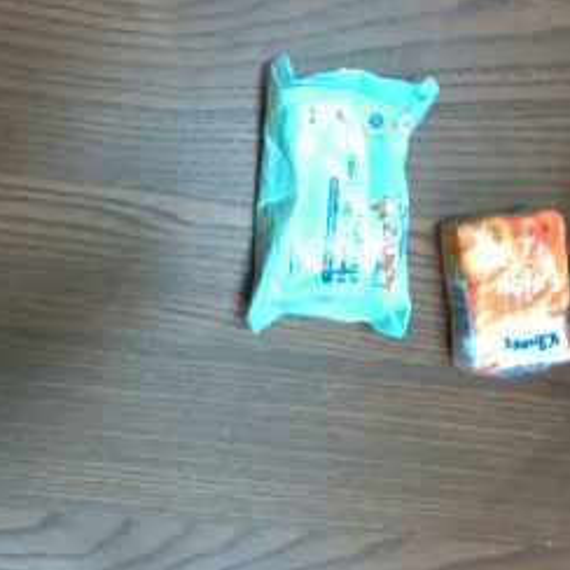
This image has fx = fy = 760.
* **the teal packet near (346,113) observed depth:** 35 centimeters
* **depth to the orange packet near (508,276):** 36 centimeters
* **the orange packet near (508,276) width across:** 5 centimeters
